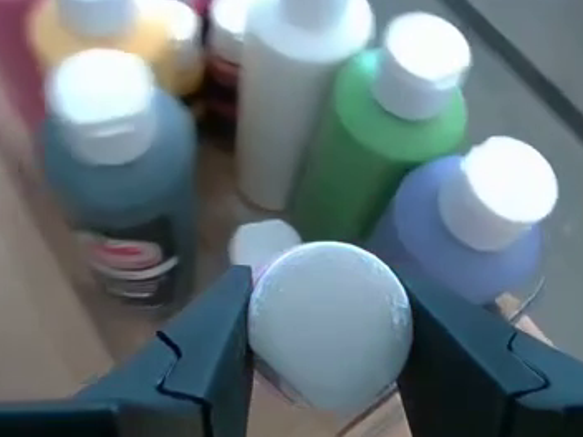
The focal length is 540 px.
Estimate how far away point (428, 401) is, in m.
0.085
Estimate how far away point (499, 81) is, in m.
1.540
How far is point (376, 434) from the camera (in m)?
0.276
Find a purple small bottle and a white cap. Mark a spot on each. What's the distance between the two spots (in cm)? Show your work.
Purple small bottle: pixel (457, 230), depth ≈ 16.4 cm
White cap: pixel (499, 196), depth ≈ 14.9 cm
Gap in the image plane ≈ 1.2 cm
Depth gap = 16.4 − 14.9 = 1.5 cm
Total distance = √(gap in the image plane² + depth gap²) = √(1.2² + 1.5²) = 1.9 cm
